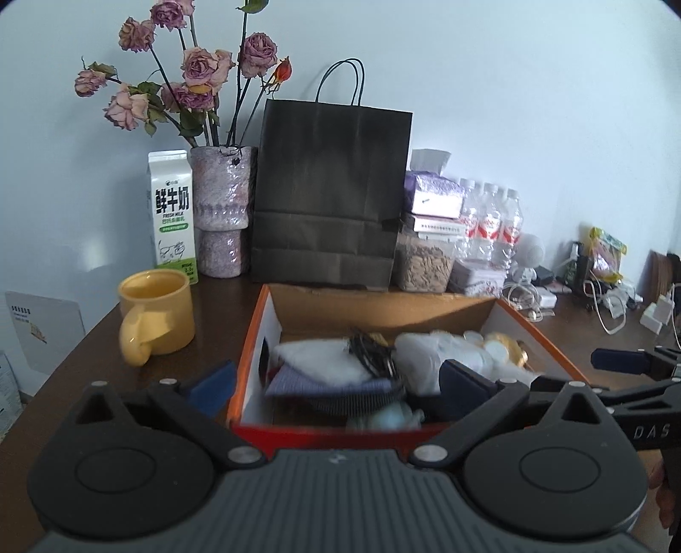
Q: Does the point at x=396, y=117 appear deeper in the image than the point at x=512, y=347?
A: Yep
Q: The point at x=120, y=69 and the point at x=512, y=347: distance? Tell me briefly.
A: Estimated: 35.7 in.
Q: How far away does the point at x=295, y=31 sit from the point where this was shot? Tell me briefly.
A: 19.1 in.
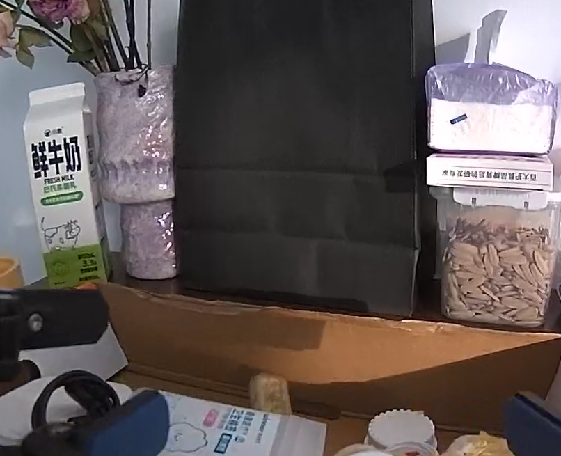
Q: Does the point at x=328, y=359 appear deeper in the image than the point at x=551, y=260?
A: Nope
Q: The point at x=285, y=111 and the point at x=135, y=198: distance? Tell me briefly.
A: Estimated: 7.6 in.
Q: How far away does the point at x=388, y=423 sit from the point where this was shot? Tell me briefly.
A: 10.6 in.
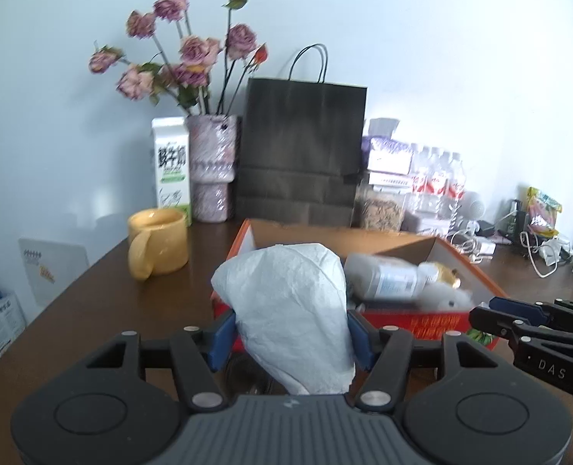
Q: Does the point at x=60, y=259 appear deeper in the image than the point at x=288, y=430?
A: Yep
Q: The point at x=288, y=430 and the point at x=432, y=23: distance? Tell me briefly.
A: Estimated: 34.4 in.
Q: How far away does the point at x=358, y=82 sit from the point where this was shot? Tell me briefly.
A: 24.4 in.
